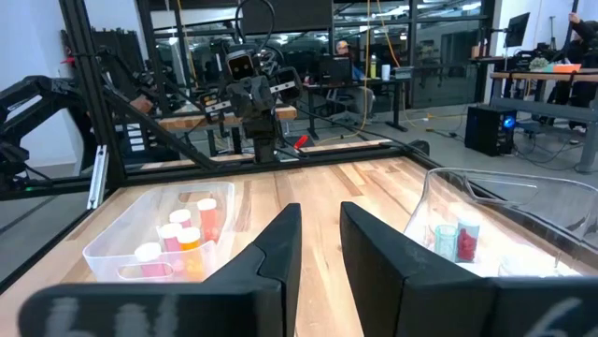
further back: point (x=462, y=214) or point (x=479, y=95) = point (x=479, y=95)
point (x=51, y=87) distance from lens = 70.3 cm
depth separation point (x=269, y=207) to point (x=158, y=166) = 26.1 cm
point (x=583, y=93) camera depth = 281.6 cm
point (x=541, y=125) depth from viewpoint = 341.6 cm
